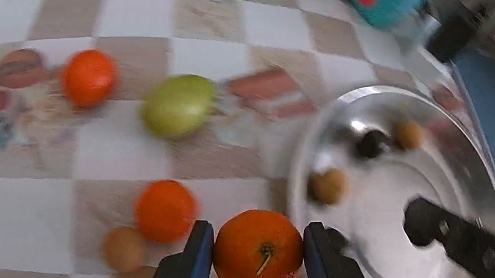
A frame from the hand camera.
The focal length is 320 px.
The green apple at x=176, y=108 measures 4 centimeters across.
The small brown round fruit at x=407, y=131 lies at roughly 26 centimeters from the camera.
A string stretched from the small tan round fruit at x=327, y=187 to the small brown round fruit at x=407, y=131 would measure 11 centimeters.
